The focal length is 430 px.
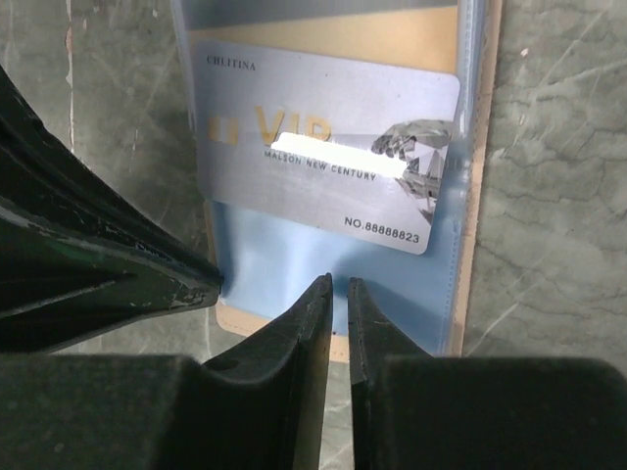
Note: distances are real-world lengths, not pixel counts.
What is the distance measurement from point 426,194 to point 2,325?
0.445 feet

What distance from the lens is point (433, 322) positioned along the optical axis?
0.142 meters

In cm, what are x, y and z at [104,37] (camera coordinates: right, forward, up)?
(-8.2, 17.5, 7.8)

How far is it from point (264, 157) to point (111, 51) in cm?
8.5

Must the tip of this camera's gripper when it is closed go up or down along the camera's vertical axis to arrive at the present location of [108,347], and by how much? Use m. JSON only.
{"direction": "down", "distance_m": 0.042}

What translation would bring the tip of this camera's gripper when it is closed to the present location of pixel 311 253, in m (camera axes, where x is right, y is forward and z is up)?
(-0.010, 0.004, 0.012)

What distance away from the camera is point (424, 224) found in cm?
12.8

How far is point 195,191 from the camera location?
179 millimetres

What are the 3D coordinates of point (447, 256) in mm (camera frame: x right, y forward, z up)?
(43, 132, -7)

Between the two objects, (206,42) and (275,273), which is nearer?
(206,42)

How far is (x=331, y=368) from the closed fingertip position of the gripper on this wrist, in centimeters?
4.3

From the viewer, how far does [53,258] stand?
0.134m

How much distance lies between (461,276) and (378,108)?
0.203 ft

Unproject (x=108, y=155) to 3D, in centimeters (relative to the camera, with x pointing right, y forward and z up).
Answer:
(-8.9, 19.4, 3.5)

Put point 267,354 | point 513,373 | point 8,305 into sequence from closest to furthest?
point 513,373 → point 267,354 → point 8,305

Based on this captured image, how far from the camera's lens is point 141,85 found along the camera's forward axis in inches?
6.86

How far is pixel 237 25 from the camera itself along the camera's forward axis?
133 millimetres

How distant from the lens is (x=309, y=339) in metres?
0.090

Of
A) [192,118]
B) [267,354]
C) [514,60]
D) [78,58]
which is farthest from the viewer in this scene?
[78,58]

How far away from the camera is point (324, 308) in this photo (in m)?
0.116

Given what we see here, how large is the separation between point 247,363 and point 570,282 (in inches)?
4.07

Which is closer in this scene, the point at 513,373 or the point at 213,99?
the point at 513,373

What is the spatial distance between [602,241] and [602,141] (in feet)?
0.096

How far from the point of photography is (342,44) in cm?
12.2

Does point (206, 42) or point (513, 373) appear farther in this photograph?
point (206, 42)

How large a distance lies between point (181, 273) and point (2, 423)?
0.411 feet

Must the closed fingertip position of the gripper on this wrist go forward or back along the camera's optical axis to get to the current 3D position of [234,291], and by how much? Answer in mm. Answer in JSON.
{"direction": "forward", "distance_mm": 30}
